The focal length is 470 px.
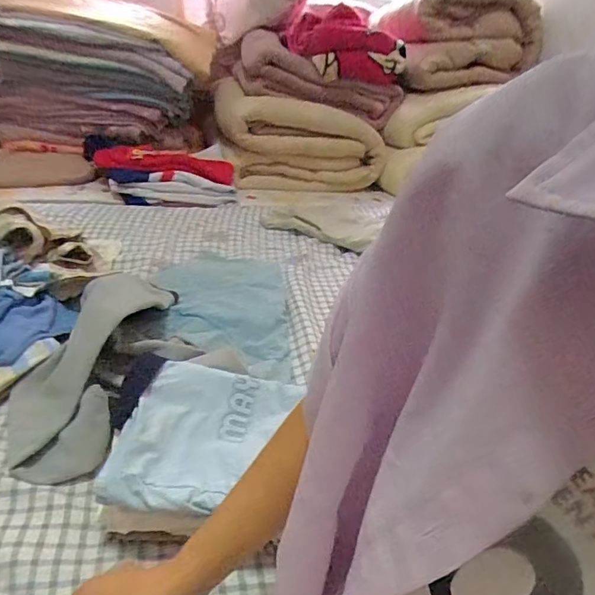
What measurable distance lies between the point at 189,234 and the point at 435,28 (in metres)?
1.035

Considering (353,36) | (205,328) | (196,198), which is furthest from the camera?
(353,36)

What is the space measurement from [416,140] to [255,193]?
0.555 meters

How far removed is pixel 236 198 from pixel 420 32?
0.802 metres

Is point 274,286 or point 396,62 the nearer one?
point 274,286

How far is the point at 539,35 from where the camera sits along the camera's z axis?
152.3cm

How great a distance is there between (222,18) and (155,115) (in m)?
0.512

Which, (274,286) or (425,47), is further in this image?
(425,47)

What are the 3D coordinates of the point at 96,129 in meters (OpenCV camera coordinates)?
(-0.632, -0.528, 1.459)

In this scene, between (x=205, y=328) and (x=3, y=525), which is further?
(x=205, y=328)

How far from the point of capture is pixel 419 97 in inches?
55.82

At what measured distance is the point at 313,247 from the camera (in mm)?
1063

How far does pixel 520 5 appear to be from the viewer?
1485 mm

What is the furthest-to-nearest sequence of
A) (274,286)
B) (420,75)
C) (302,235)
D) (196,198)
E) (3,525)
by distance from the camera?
(420,75) → (196,198) → (302,235) → (274,286) → (3,525)

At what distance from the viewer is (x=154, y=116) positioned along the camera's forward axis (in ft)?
4.887

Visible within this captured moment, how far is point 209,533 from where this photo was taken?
34.2cm

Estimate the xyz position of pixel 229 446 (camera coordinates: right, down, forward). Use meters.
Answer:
(-0.073, 0.159, 0.498)

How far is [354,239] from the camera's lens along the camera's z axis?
3.424 feet

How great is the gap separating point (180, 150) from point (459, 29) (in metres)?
0.925

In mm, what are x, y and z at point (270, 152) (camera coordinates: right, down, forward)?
(-81, -429, 1378)

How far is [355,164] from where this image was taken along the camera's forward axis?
147.7 cm

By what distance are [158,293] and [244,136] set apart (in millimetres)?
749

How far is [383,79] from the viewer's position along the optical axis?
1412mm
